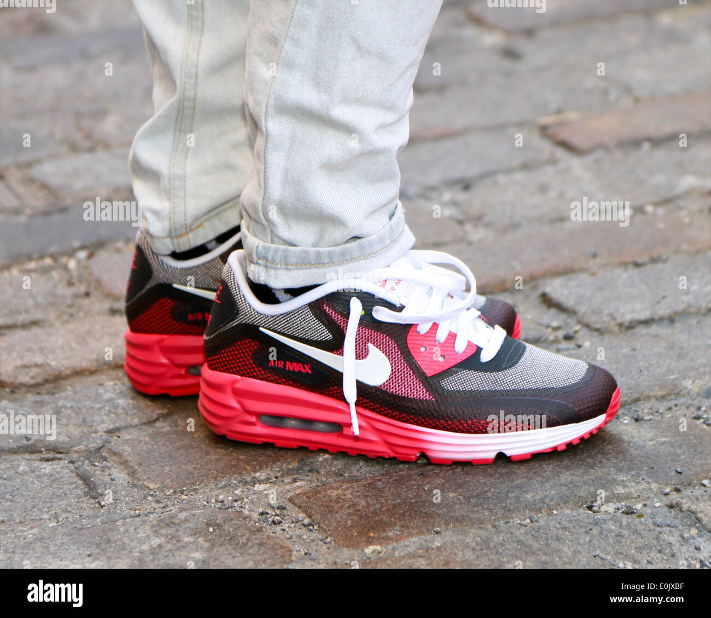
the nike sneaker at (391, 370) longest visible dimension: 28.2 cm
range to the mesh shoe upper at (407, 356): 87.1 cm
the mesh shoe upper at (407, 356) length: 27.5 cm
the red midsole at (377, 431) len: 28.0 cm
